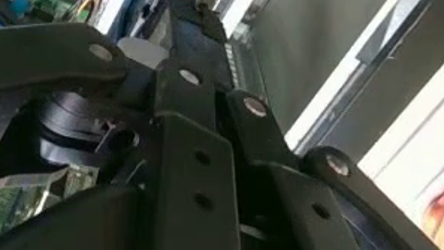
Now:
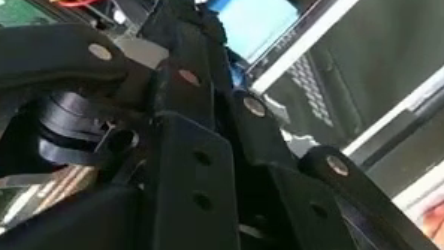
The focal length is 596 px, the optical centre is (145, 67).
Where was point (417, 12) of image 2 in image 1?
[320, 39]
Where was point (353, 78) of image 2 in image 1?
[277, 108]
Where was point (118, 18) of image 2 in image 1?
hidden
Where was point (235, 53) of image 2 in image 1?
hidden
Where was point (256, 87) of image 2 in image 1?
hidden
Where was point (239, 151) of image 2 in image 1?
on the gripper
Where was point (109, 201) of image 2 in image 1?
on the gripper
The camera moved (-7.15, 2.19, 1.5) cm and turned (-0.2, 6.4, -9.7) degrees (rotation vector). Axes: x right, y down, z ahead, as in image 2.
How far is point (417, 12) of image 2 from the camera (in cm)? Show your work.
Match in image 1: (320, 39)
Lens distortion: small
With the camera's turn undone = (320, 39) rotated by (0.2, -6.4, 9.7) degrees = (252, 61)
Parallax in x = 252 − 417 = -165 px
Pixels from centre = 252 − 145 = 107 px
Depth = (focal length × move right − pixels from centre × move ahead) ÷ parallax = (596 × (-7.15) − 107 × 1.5) ÷ (-165) = (-4261.4 − 160.5) ÷ (-165) = -4421.9 ÷ (-165) = 26.8 cm
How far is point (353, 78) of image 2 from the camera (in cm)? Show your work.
Match in image 1: (277, 108)
Lens distortion: small
With the camera's turn undone = (277, 108) rotated by (0.2, -6.4, 9.7) degrees = (200, 121)
Parallax in x = 200 − 353 = -153 px
Pixels from centre = 200 − 145 = 55 px
Depth = (focal length × move right − pixels from centre × move ahead) ÷ parallax = (596 × (-7.15) − 55 × 1.5) ÷ (-153) = (-4261.4 − 82.5) ÷ (-153) = -4343.9 ÷ (-153) = 28.4 cm
